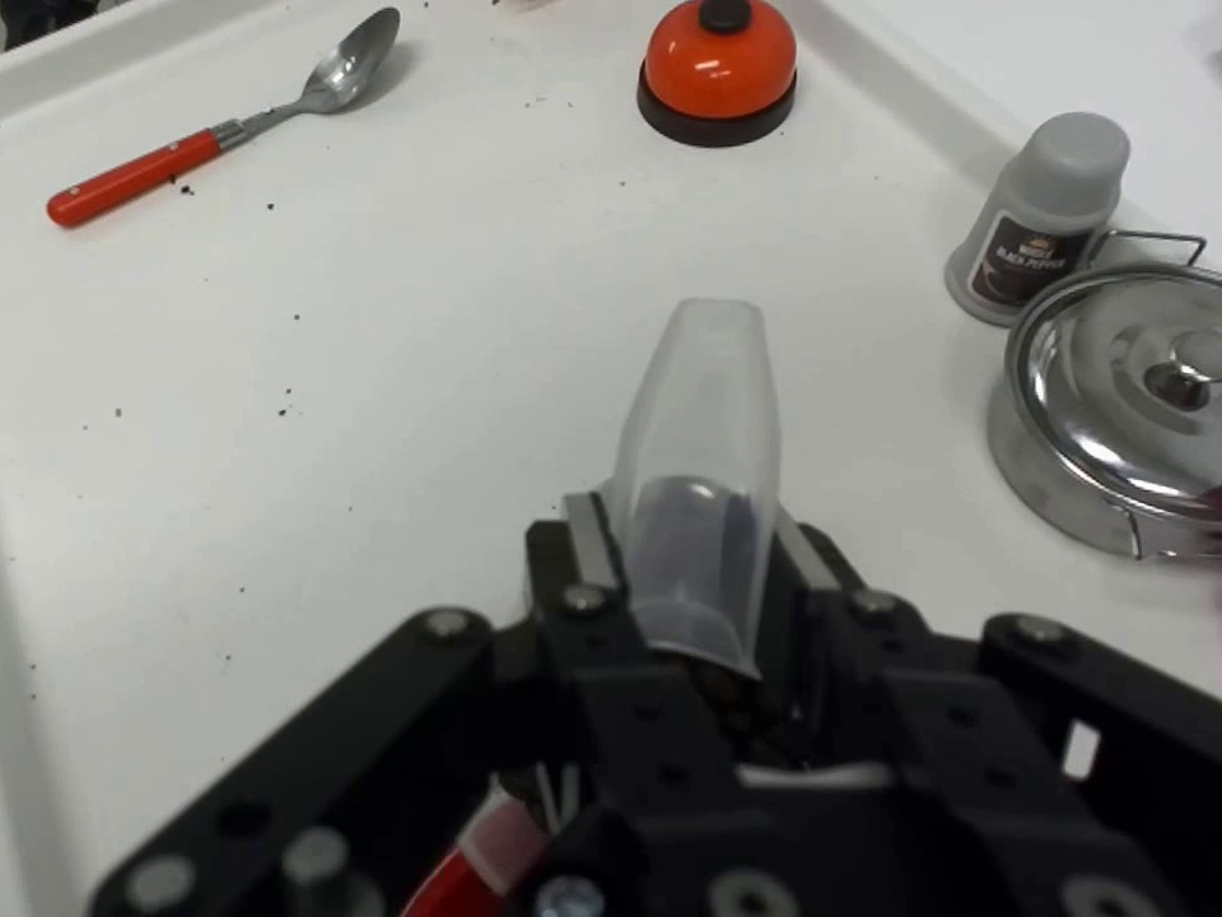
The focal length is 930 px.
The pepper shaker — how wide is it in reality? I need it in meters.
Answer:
0.041 m
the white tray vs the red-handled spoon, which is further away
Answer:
the red-handled spoon
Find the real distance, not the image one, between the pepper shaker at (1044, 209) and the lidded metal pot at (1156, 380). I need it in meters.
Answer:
0.066 m
